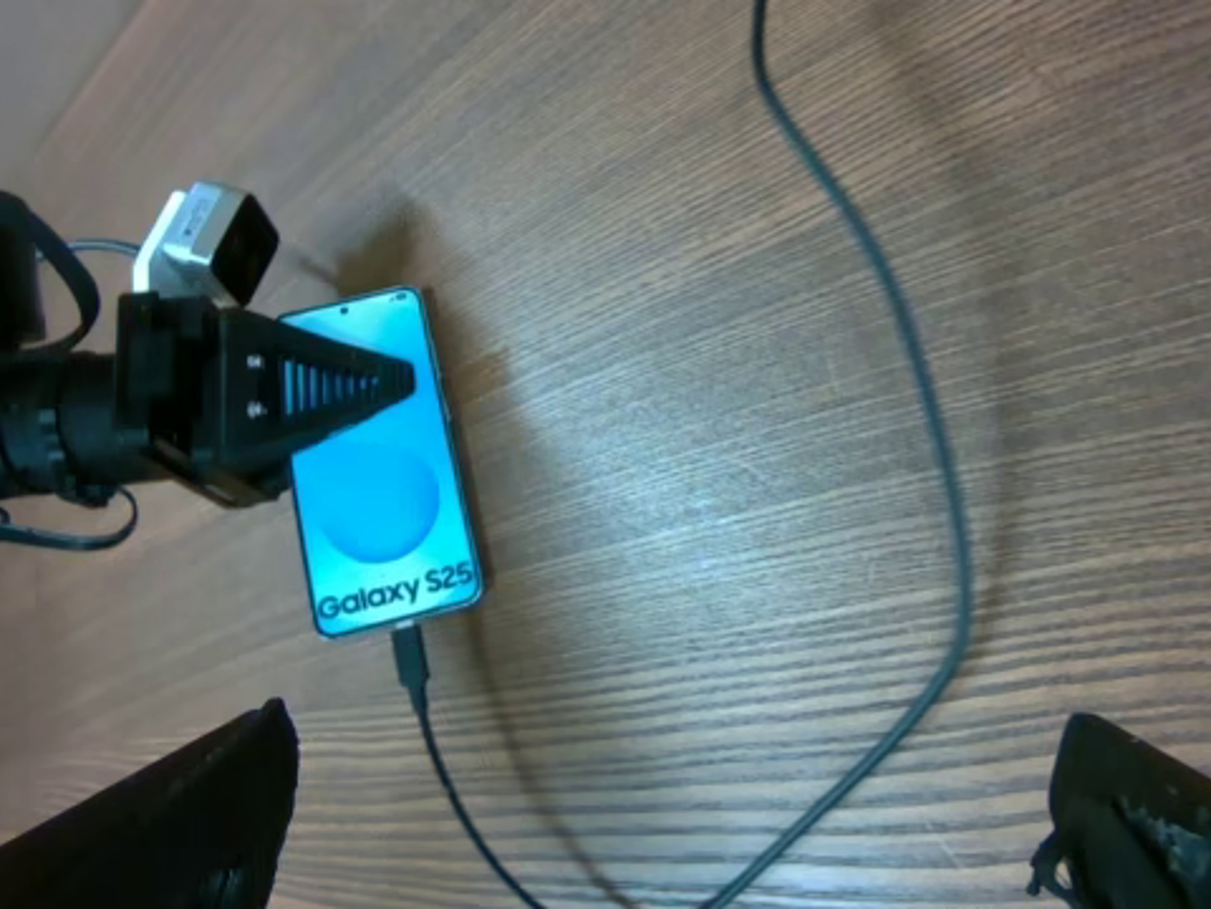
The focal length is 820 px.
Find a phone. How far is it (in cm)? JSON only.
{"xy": [382, 506], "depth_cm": 33.5}
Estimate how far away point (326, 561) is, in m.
0.33
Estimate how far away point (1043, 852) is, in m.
0.21
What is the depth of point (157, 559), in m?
0.52
